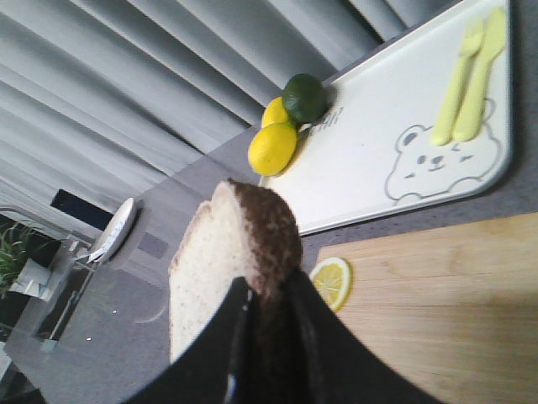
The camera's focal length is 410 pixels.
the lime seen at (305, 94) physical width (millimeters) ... 64
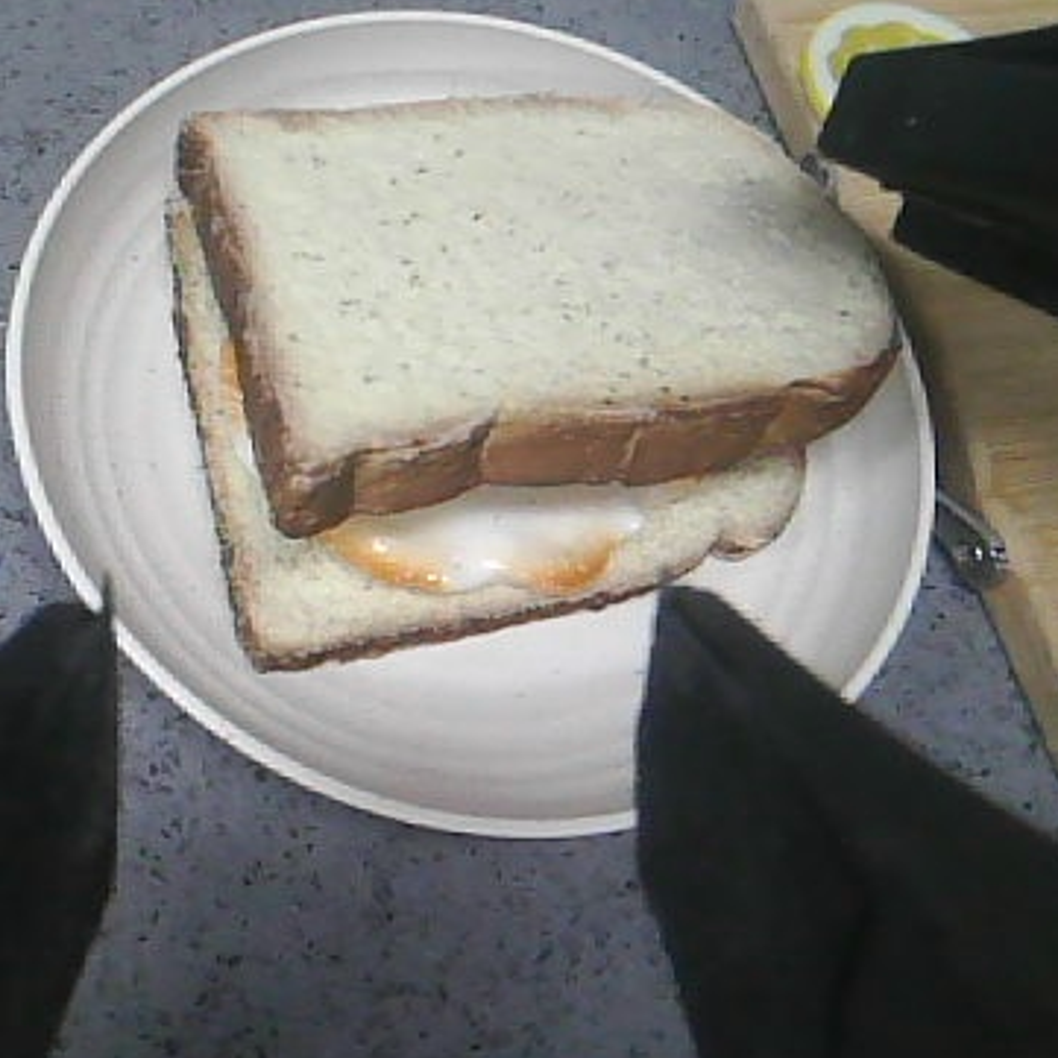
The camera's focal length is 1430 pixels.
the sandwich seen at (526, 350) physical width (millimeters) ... 148
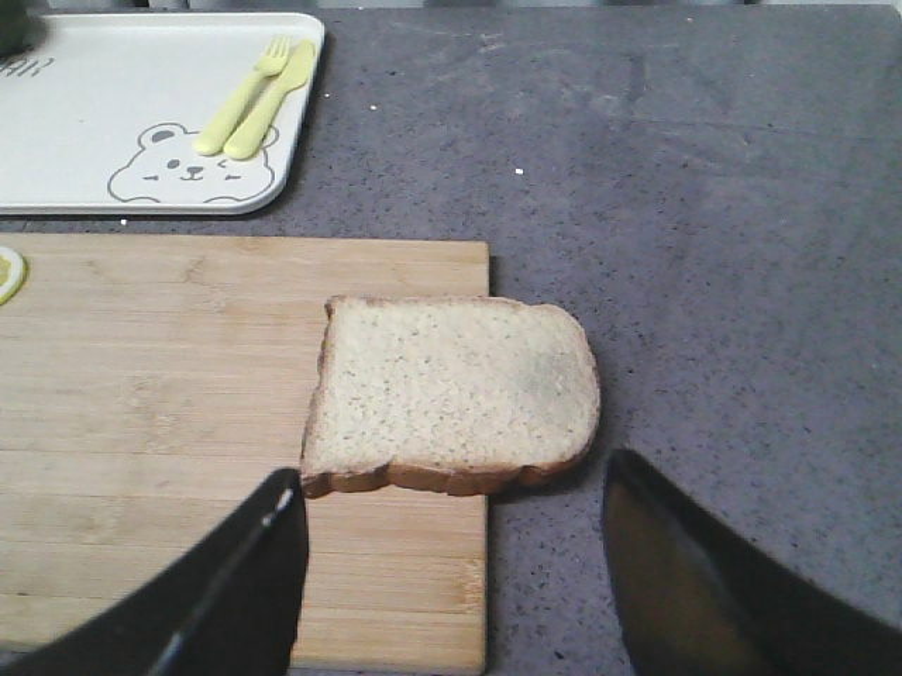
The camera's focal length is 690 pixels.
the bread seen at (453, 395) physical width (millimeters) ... 137
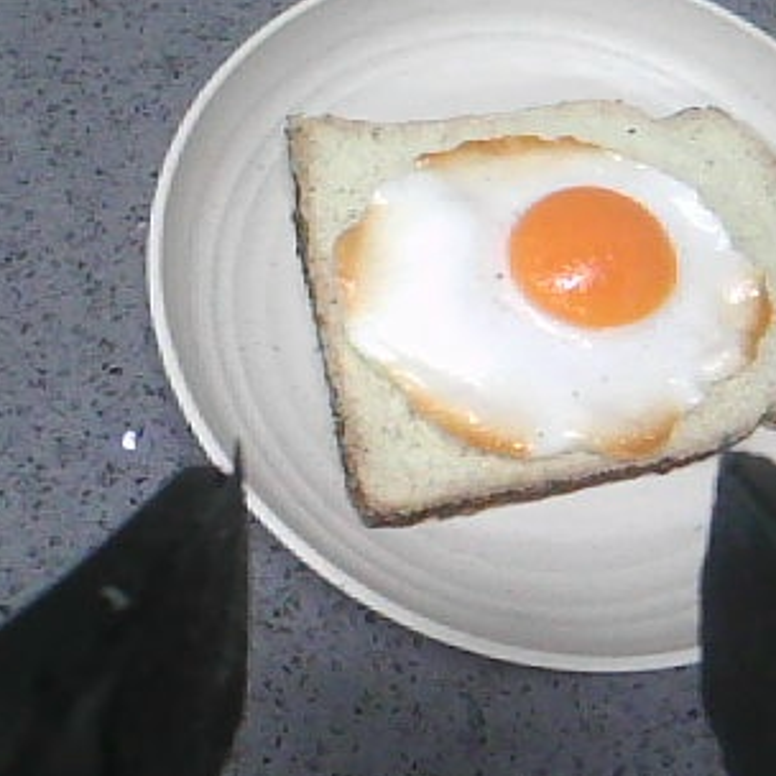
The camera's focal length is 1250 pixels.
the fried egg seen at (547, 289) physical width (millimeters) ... 90
